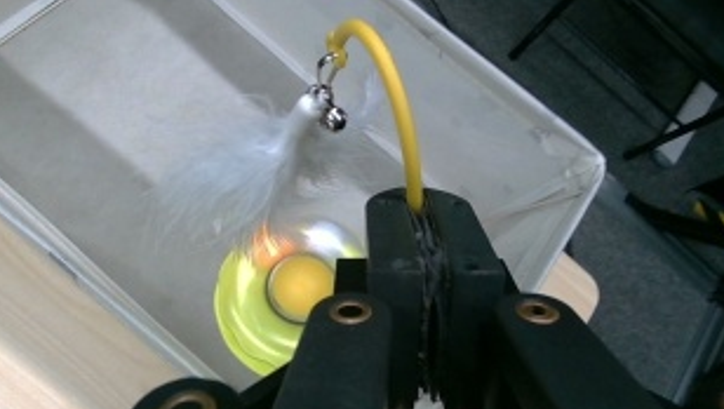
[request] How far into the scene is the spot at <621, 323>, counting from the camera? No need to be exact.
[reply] approx. 125 centimetres
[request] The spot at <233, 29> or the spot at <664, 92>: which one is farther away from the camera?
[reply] the spot at <664, 92>
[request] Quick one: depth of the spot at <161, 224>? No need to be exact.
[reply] approx. 45 centimetres
